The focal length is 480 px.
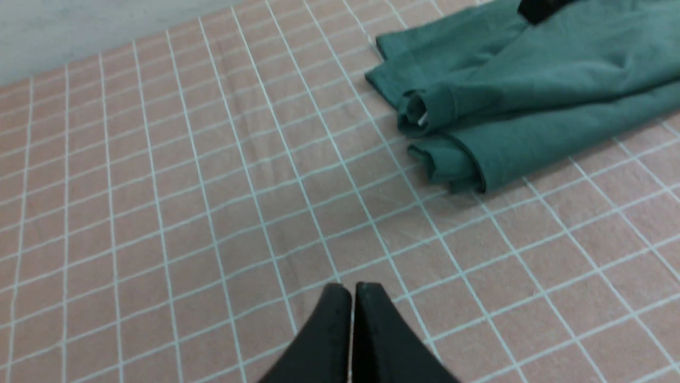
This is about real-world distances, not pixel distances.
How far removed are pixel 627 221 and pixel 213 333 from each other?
0.350 meters

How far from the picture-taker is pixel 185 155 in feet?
1.727

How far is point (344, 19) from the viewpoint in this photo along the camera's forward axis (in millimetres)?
629

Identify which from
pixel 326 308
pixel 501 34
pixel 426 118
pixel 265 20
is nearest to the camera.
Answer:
pixel 326 308

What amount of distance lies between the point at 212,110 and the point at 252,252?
8.24 inches

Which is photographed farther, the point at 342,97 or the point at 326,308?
the point at 342,97

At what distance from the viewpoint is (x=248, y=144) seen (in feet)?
1.708

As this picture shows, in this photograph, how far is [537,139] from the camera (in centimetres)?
42.2

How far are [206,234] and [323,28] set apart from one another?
0.322m

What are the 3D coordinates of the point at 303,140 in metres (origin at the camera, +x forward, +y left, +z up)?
(0.511, 0.042, 0.061)

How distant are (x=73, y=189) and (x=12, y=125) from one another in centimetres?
17.1

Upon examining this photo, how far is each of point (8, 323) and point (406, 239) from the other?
36.6 cm

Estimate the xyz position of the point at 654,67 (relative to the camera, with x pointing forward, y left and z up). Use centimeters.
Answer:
(44.3, -28.8, 12.0)

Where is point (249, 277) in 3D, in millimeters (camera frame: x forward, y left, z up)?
(422, 82, -71)

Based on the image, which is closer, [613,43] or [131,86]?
[613,43]

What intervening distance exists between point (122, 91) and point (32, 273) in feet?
0.839

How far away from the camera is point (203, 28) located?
26.28 inches

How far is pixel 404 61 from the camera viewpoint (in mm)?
548

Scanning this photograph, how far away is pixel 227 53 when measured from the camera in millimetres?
626

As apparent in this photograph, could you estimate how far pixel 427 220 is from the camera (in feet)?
1.401

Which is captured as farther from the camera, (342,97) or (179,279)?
(342,97)

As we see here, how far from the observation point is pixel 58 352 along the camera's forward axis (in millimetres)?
409

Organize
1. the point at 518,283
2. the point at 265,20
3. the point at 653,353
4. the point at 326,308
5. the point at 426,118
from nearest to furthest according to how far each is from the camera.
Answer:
the point at 326,308 → the point at 653,353 → the point at 518,283 → the point at 426,118 → the point at 265,20
